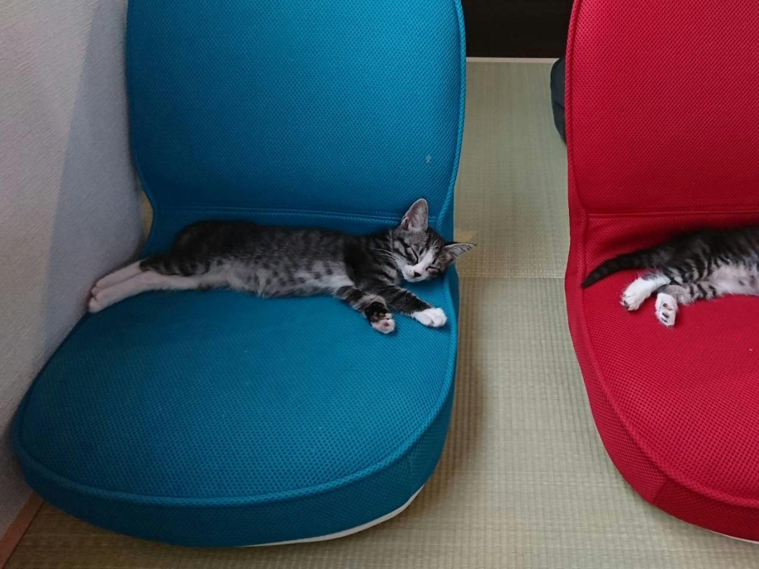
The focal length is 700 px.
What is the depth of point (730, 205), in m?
0.917
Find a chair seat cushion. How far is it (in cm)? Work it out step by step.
Position in the image: (238, 417)
Edges: (16, 433), (450, 399)
Span in the image = √((450 - 16)² + (433 - 399)²) = 435 px
True span ≈ 45.0 cm
Distance = focal length · true span / span in the image = 700 · 45.0 / 435 = 72.4 cm
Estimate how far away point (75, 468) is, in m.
0.693
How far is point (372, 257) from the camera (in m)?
0.921
